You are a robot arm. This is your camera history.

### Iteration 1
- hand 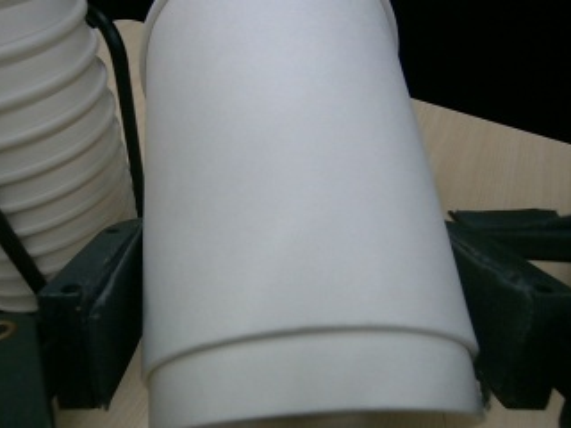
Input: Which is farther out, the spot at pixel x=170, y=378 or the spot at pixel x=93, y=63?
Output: The spot at pixel x=93, y=63.
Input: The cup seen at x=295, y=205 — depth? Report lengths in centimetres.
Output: Approximately 6.5 centimeters.
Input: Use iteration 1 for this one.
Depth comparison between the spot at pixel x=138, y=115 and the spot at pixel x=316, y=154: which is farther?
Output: The spot at pixel x=138, y=115.

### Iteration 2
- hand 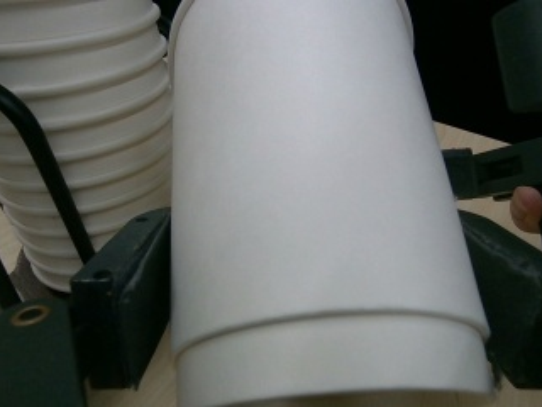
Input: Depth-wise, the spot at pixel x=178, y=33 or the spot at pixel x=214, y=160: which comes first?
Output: The spot at pixel x=214, y=160.
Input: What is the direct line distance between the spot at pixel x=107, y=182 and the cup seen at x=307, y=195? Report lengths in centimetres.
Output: Approximately 11.2 centimeters.

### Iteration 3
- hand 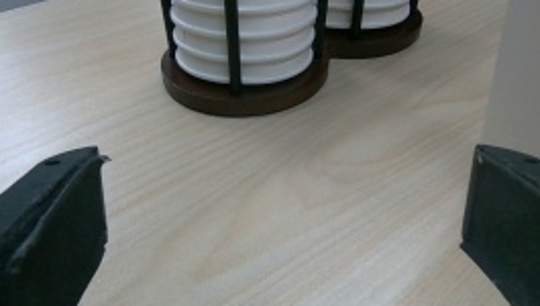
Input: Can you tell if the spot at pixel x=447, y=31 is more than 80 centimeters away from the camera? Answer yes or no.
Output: No.
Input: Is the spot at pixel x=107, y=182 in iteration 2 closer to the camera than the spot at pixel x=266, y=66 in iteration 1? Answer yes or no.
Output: No.
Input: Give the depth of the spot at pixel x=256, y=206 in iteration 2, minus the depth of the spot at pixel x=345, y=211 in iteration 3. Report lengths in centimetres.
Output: -13.0 centimeters.
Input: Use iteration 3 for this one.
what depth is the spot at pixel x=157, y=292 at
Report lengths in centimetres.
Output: Approximately 16.5 centimeters.
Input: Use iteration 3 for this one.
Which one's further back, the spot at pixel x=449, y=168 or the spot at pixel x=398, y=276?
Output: The spot at pixel x=449, y=168.
